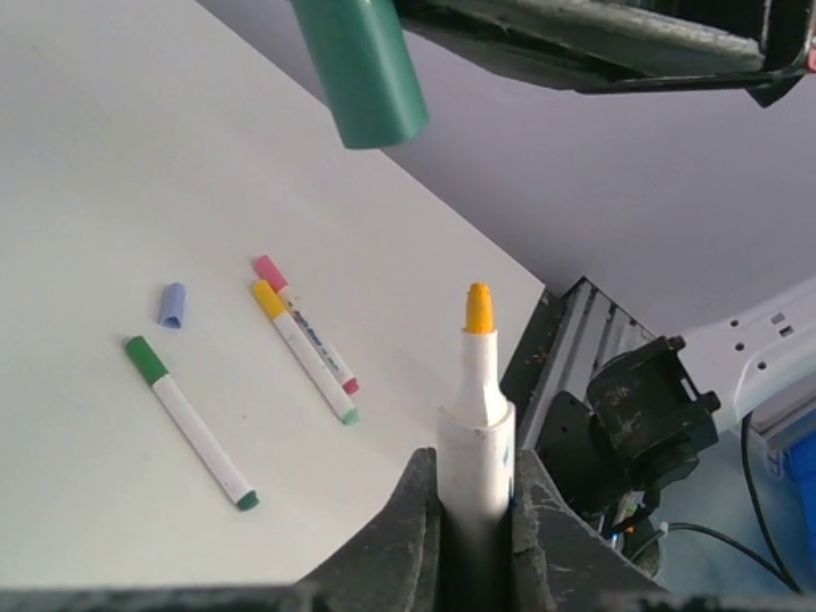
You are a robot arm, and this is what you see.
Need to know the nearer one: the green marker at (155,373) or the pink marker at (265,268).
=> The green marker
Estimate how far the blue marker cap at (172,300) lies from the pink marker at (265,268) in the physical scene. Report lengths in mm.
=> Around 79 mm
